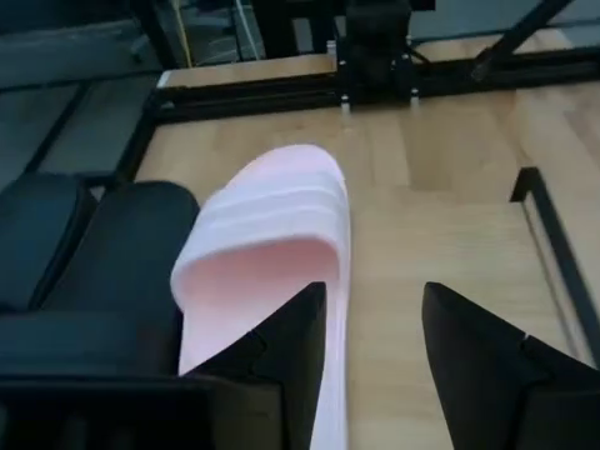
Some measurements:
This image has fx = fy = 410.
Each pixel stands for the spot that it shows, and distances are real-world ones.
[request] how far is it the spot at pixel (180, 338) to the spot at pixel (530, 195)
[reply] Best guess: 43.6 centimeters.
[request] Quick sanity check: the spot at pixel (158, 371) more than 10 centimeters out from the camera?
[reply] Yep.
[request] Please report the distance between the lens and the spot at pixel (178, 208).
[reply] The spot at pixel (178, 208) sits about 28.2 centimeters away.
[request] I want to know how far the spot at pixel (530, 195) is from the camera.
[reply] I'd estimate 46.8 centimeters.
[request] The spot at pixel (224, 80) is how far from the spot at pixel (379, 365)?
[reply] Straight line: 63.4 centimeters.
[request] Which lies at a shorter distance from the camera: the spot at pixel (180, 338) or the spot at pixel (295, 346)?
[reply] That would be the spot at pixel (295, 346).
